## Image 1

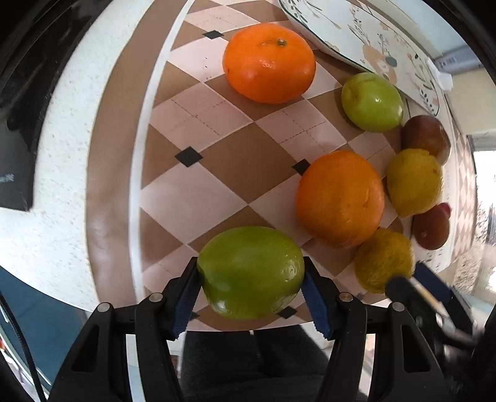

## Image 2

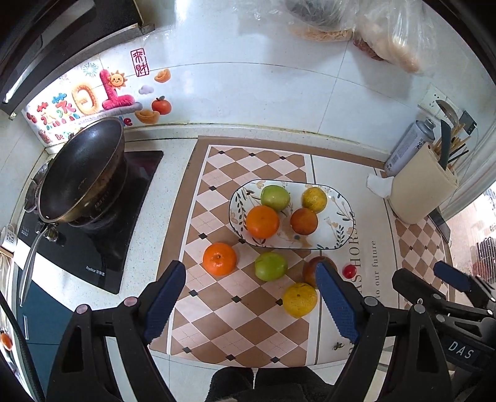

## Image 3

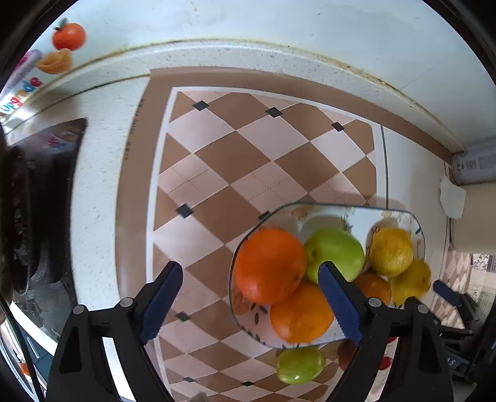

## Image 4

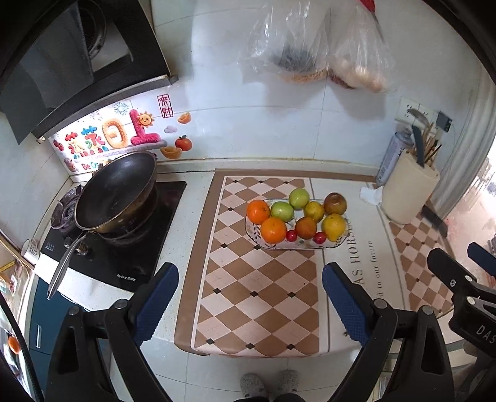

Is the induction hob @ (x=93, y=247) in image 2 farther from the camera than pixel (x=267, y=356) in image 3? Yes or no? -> yes
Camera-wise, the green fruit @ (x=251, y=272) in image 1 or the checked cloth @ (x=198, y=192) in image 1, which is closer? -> the green fruit
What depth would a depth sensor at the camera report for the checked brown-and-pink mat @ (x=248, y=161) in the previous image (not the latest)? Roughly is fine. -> 190 mm
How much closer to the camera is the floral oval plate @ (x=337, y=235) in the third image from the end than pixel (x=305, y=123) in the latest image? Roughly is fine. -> 131 mm
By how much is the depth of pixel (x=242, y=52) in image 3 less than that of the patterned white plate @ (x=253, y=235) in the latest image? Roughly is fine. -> 307 mm
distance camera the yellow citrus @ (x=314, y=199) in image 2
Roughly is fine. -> 368 mm
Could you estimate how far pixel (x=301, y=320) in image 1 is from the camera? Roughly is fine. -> 150 mm
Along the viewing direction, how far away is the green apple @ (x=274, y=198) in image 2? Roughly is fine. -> 368 mm
